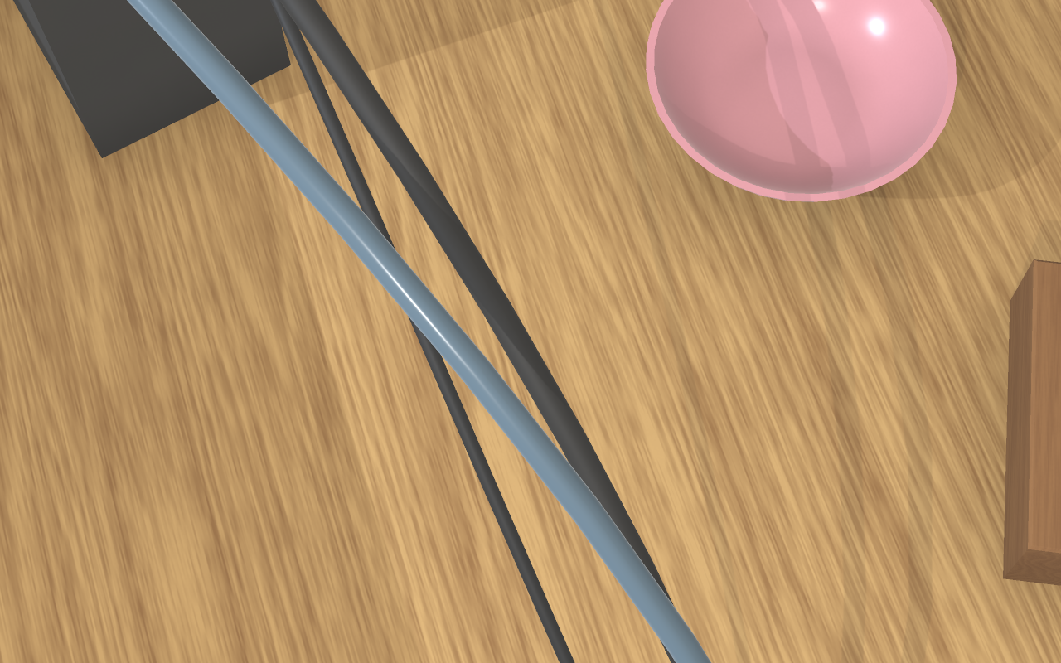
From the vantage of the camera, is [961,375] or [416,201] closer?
[416,201]

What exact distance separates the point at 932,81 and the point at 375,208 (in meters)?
0.32

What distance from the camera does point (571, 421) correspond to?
0.36 meters

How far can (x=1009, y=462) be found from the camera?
0.62 metres

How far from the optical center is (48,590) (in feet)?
2.01

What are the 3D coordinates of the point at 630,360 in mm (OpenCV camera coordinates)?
(36, 10, 644)

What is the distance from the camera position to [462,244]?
345mm

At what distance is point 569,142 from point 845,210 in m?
0.11

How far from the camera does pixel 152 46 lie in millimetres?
635

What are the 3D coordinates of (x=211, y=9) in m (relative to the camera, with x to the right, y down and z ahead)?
(-0.112, -0.113, 0.636)

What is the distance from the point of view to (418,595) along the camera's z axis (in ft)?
2.00

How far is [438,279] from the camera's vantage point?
0.66 metres

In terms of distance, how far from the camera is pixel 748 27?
691 mm

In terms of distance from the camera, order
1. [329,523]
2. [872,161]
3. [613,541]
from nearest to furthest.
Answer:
[613,541]
[329,523]
[872,161]

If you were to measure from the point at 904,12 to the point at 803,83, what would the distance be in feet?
0.15

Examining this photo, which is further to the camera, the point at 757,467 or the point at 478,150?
the point at 478,150

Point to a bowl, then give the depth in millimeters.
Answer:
[802,90], 683 millimeters

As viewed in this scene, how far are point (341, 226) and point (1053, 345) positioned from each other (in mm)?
355
